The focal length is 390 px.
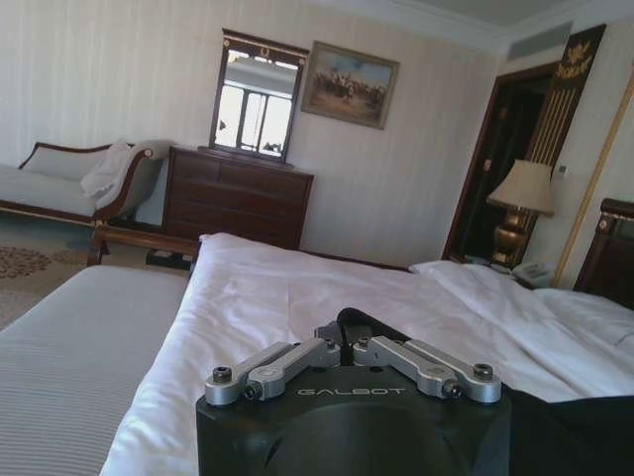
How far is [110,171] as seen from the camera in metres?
3.005

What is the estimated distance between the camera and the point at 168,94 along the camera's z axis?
3370 millimetres

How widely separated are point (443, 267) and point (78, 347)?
1.618 meters

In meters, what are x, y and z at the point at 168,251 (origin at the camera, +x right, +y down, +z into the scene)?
(-0.671, 0.036, 1.752)

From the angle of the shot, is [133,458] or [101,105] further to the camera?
[101,105]

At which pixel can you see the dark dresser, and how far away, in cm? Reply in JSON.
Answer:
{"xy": [239, 203], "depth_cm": 320.8}

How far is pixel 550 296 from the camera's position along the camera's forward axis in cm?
197.8

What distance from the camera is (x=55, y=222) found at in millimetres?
3330

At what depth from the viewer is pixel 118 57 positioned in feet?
10.647

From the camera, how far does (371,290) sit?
1.554m

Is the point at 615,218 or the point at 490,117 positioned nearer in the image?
the point at 615,218

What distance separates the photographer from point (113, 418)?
874 mm

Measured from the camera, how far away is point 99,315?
1277 millimetres

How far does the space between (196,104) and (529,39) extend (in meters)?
2.887

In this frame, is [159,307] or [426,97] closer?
[159,307]

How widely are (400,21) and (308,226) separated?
6.640ft

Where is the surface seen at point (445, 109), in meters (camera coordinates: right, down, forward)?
(1.208, -1.272, 3.691)

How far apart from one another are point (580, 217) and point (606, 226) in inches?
10.27
